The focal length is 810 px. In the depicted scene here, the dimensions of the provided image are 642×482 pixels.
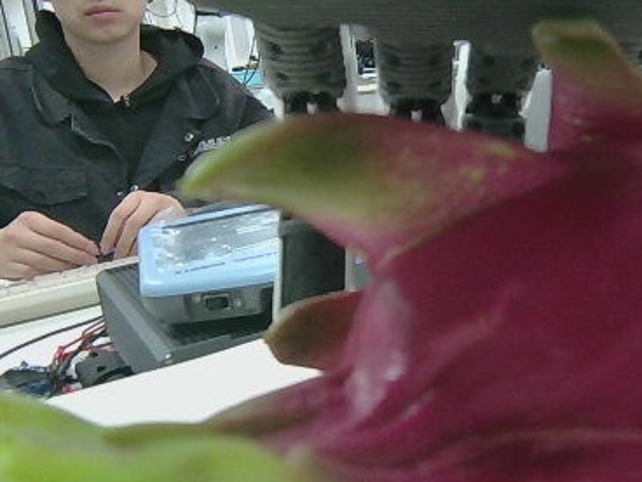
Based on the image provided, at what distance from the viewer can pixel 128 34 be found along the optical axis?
48.71 inches

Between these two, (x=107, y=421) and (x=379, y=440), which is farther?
(x=107, y=421)

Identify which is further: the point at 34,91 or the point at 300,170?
the point at 34,91

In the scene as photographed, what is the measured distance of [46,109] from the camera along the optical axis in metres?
1.21

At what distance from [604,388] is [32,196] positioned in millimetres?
1181

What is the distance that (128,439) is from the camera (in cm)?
9.8

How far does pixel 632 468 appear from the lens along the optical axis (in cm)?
8.6

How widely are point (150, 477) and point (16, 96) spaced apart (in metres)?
1.23

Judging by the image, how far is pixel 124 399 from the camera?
36.2 cm

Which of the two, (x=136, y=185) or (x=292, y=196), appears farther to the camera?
(x=136, y=185)

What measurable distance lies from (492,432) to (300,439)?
0.02m

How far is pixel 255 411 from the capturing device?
102 millimetres

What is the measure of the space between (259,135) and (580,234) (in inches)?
1.60

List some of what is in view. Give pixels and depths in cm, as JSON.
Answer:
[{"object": "seated person", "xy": [77, 123], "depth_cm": 121.3}, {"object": "fruit", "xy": [634, 421], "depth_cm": 8.7}]

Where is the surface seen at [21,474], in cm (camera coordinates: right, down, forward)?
(-3.2, 2.5, 9.0)

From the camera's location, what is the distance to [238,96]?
4.308 feet

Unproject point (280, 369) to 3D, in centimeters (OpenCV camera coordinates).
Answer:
(-1.8, 5.8, 36.7)

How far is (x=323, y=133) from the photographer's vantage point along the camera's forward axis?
9.8 centimetres
